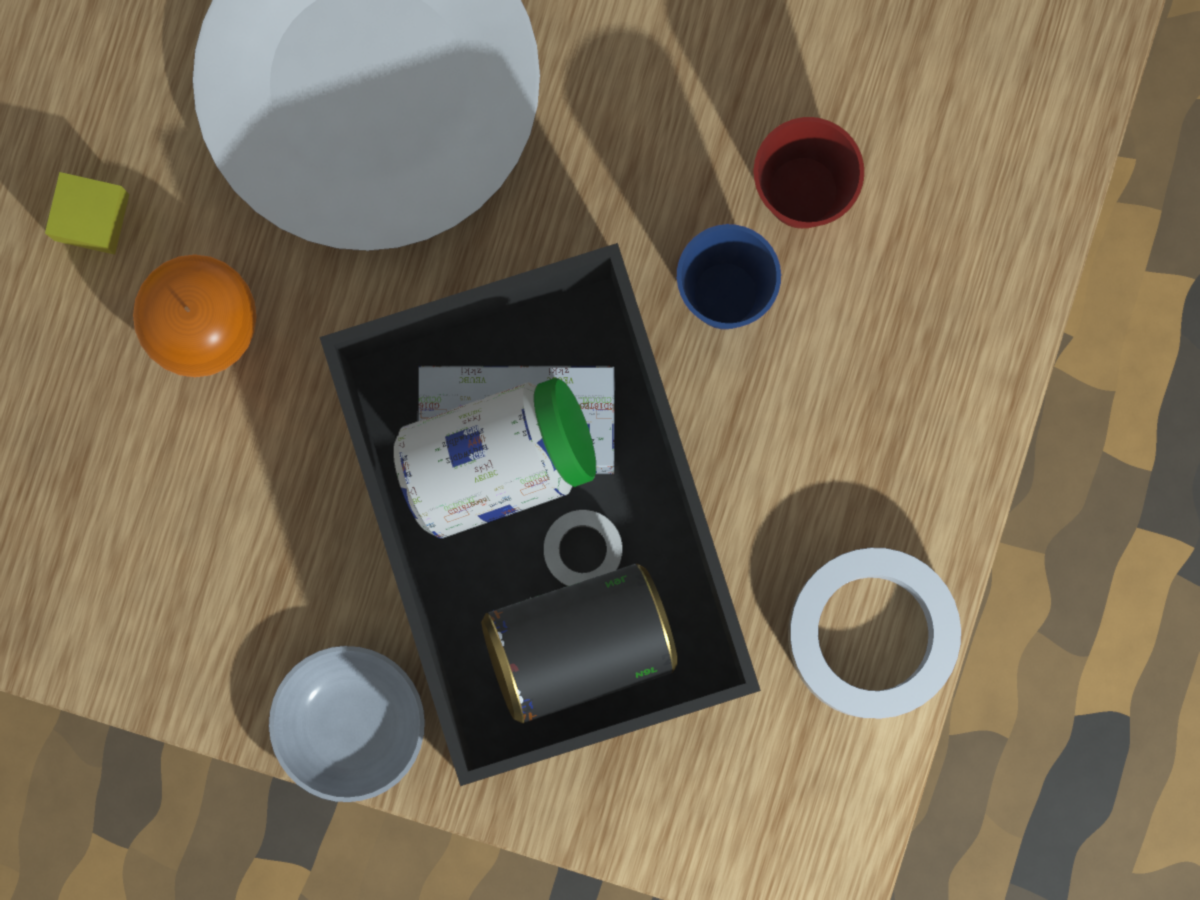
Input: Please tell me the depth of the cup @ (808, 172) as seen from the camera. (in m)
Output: about 2.56 m
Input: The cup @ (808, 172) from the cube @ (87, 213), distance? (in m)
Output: about 0.48 m
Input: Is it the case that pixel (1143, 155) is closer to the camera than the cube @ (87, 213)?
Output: no
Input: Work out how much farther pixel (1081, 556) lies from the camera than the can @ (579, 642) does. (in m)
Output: about 0.76 m
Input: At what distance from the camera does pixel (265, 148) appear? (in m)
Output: about 2.55 m
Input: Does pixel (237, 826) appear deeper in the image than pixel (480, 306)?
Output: yes
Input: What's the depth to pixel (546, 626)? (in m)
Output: about 2.41 m
